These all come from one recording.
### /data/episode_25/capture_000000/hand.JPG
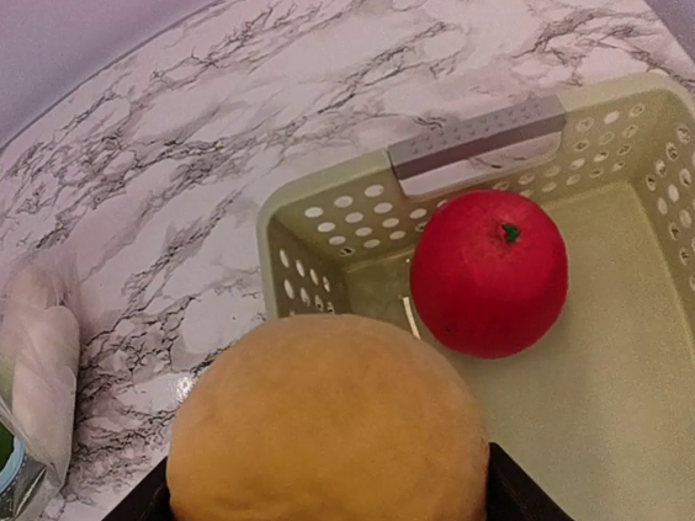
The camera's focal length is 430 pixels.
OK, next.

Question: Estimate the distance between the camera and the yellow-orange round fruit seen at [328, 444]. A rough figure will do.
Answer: Close to 65 millimeters.

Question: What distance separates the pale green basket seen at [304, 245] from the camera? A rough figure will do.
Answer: Its depth is about 215 millimeters.

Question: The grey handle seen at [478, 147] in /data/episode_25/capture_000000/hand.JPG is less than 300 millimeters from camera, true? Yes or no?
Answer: yes

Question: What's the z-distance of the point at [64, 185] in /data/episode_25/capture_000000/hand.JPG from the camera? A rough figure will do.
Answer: Approximately 393 millimeters.

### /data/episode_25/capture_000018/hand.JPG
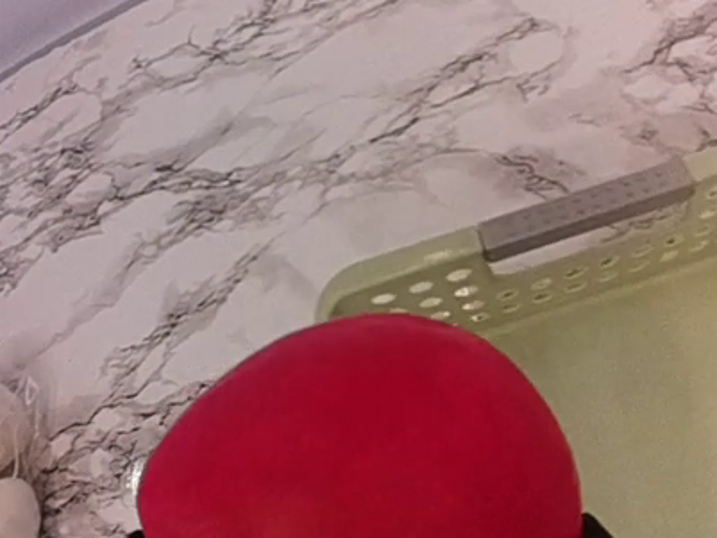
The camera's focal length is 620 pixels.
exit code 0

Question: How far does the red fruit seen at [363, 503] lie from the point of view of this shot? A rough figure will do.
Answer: Approximately 71 millimeters.

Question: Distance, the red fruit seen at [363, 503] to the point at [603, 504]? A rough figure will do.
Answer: I get 210 millimeters.

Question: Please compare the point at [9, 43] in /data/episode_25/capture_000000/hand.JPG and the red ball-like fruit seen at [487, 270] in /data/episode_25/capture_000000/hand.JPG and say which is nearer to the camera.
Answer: The red ball-like fruit seen at [487, 270] in /data/episode_25/capture_000000/hand.JPG, I think.

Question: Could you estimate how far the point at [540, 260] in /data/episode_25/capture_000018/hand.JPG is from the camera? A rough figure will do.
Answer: The depth is 226 millimeters.

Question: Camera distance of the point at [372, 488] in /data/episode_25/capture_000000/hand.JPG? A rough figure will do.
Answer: I'd say 62 millimeters.

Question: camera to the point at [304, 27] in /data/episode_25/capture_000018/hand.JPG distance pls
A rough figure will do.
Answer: The camera is 397 millimeters from the point at [304, 27] in /data/episode_25/capture_000018/hand.JPG.

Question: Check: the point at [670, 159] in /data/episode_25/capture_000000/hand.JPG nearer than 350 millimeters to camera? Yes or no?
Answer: yes

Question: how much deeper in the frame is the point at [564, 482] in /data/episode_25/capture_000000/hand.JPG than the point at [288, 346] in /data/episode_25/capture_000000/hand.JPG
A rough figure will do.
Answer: 98 millimeters.

